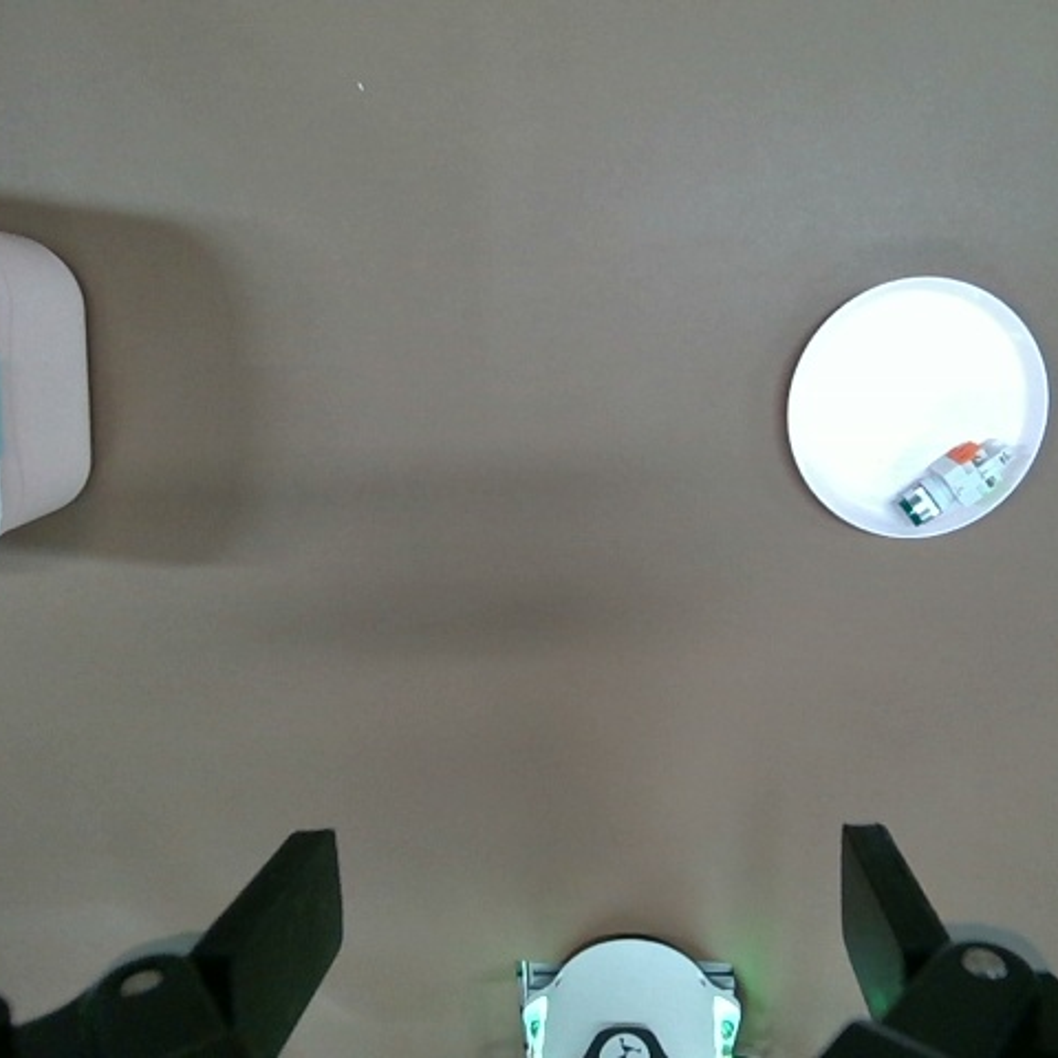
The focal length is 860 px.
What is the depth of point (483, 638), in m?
0.669
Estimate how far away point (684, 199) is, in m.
0.590
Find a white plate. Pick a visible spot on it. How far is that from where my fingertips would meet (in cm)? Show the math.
Where the fingertips would meet: at (590, 842), depth: about 16.4 cm
White plate: at (922, 364), depth: about 60.9 cm
Forward = object depth - fingertip depth = 60.9 - 16.4 = 44.5 cm
Right of the fingertips: about 20.8 cm
Down from the fingertips: about -18.0 cm
Straight-line distance = sqrt(forward^2 + right^2 + down^2) = sqrt(44.5^2 + 20.8^2 + (-18.0)^2) = 52.3 cm
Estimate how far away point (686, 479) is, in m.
0.636
